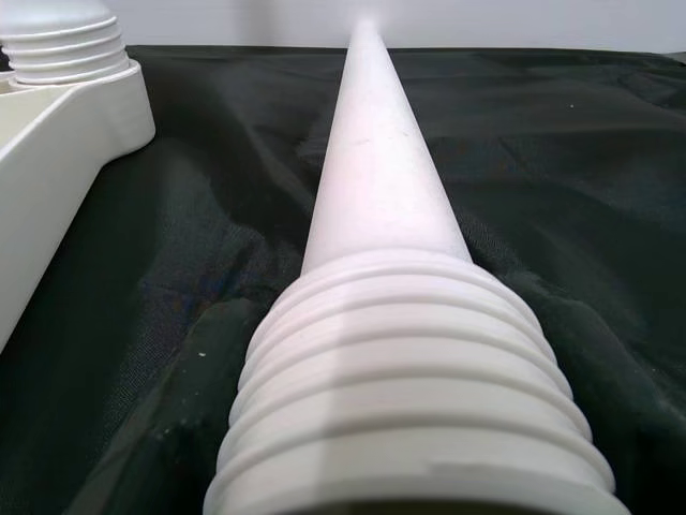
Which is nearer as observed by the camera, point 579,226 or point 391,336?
point 391,336

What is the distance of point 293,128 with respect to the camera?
267 millimetres

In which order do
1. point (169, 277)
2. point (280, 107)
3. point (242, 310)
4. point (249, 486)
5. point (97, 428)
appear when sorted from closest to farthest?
point (249, 486) < point (242, 310) < point (97, 428) < point (169, 277) < point (280, 107)

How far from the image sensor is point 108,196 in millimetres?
211

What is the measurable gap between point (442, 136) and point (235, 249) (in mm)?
151

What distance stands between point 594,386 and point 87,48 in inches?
10.00

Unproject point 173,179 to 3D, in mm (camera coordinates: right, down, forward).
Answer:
(-88, -37, 220)

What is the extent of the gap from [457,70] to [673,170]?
0.217 meters

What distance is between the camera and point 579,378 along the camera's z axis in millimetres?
67

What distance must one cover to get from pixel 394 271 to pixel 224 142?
208 mm

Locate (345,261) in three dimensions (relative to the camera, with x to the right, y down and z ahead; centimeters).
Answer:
(0.0, 0.2, 7.2)

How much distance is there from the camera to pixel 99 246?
180 mm

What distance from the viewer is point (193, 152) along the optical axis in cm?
24.5

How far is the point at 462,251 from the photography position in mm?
92

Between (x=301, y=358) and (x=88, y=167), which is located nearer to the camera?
(x=301, y=358)

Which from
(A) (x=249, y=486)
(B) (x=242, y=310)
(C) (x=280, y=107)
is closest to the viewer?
(A) (x=249, y=486)

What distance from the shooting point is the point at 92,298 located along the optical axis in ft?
0.512

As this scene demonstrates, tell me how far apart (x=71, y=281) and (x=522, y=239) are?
179 millimetres

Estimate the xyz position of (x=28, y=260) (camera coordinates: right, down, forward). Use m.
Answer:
(-0.111, 0.003, 0.150)

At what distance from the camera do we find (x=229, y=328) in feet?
0.236

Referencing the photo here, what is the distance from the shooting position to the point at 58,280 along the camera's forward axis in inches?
6.46

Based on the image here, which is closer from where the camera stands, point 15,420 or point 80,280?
point 15,420
